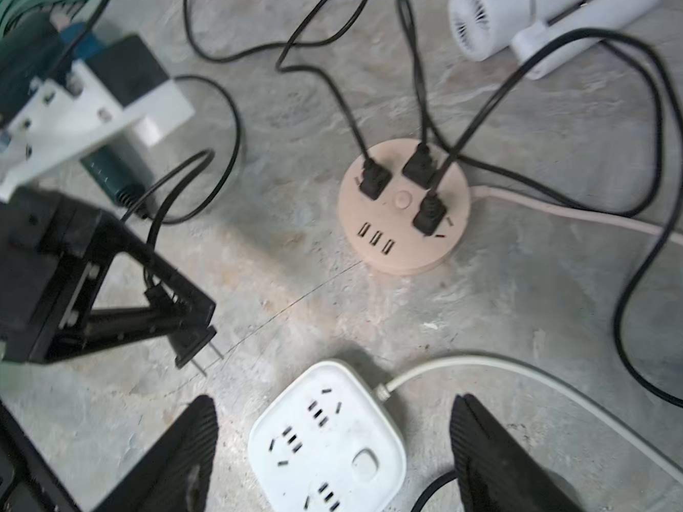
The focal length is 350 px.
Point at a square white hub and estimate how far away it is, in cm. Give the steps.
Pixel: (324, 441)
Opposite edges: (268, 499), (385, 411)
Apparent span = √((385 - 268)² + (499 - 411)²) = 146 px
Real span ≈ 10.0 cm
Distance = focal length · real span / apparent span = 350 · 10.0 / 146 = 24.0 cm
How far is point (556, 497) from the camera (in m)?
0.06
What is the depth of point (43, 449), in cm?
31.1
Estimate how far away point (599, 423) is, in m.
0.25
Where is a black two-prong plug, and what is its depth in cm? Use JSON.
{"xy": [376, 178], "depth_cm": 27.6}
